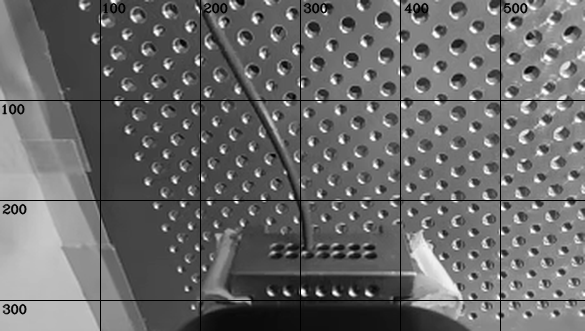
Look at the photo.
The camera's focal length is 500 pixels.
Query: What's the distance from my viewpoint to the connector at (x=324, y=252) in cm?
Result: 11.7 centimeters
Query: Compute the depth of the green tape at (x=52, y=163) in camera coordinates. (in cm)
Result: 35.8 centimeters
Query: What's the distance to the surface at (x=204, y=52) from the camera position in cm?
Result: 30.3 centimeters
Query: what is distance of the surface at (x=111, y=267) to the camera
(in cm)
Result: 40.2 centimeters
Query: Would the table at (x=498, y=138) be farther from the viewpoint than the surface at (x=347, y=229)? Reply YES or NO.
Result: NO
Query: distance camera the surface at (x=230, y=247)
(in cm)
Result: 12.6 centimeters
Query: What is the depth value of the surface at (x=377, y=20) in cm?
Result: 28.3 centimeters
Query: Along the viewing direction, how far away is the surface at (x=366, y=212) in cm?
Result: 34.4 centimeters
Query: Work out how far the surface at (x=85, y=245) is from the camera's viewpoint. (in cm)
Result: 39.4 centimeters
